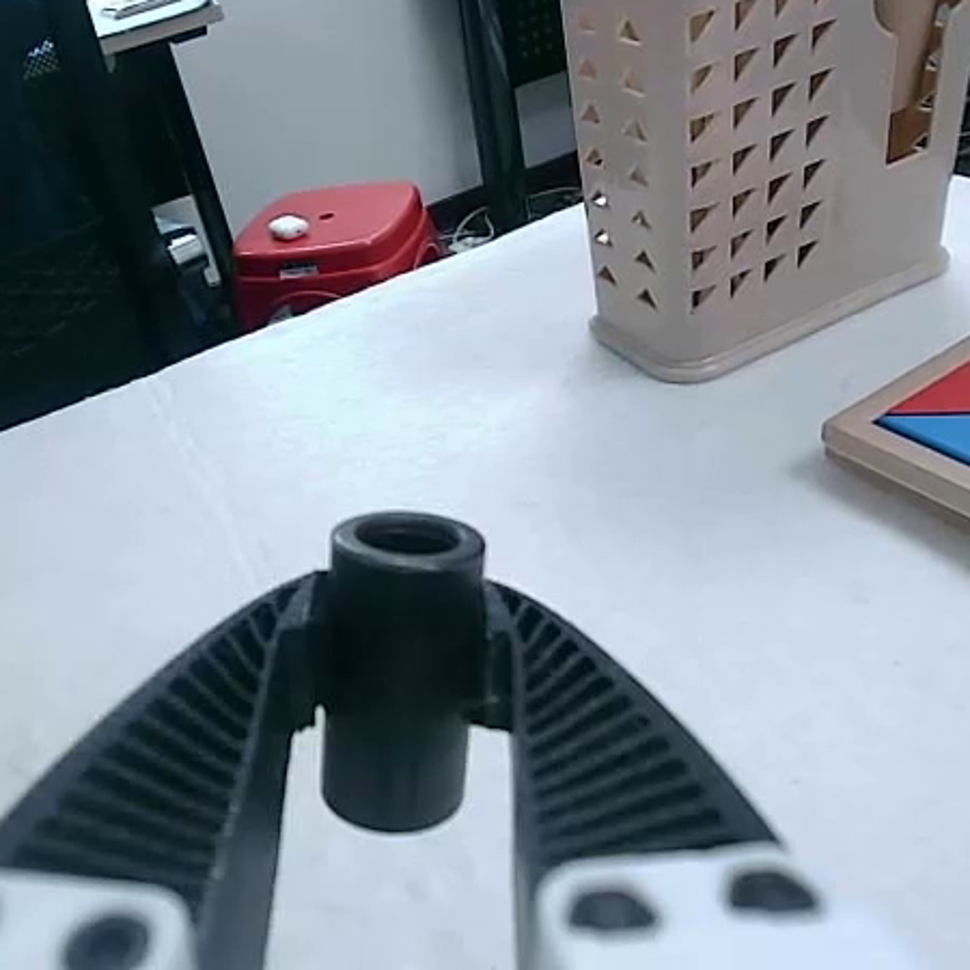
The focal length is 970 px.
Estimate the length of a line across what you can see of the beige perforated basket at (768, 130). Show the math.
Actual span ~ 12.6 cm
Edge pixels: (580, 158), (953, 158)
Span in the image = 953 - 580 = 373 px
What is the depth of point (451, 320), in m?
0.410
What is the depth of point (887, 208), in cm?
33.0
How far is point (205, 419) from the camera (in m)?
0.389
